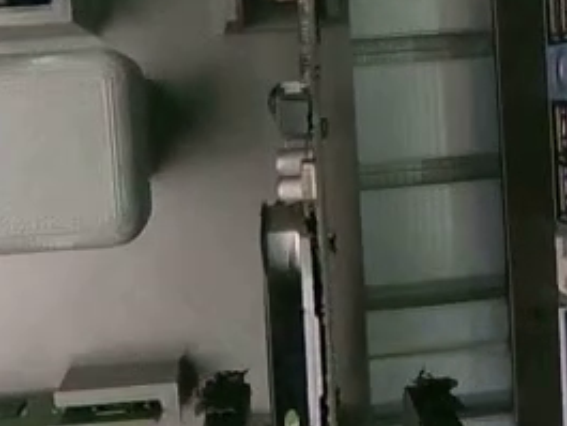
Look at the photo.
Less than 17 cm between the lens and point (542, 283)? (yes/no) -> no
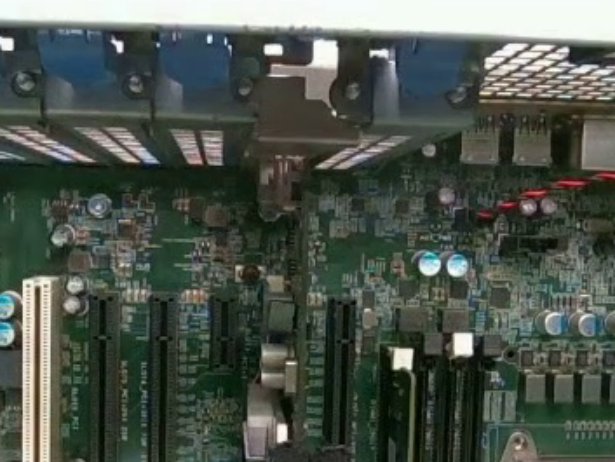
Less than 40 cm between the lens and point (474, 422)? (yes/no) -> yes
